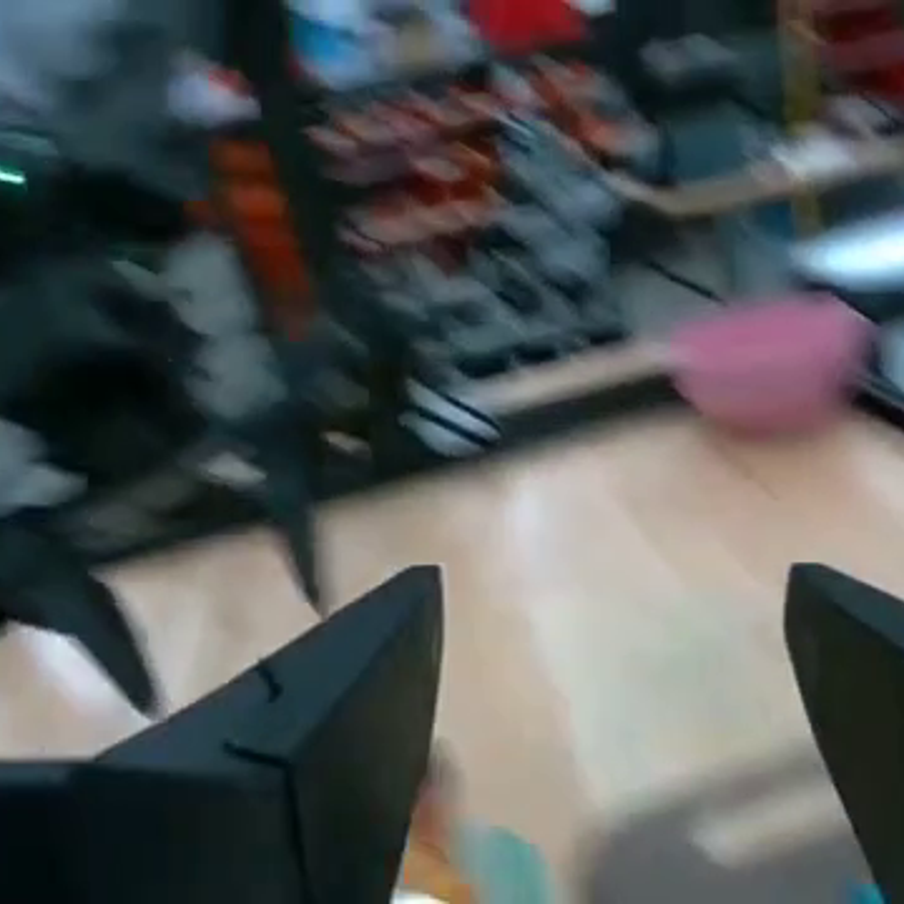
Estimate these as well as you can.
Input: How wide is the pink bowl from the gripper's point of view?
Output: It measures about 13.5 centimetres.
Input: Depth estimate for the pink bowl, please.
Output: The depth is 59.6 centimetres.
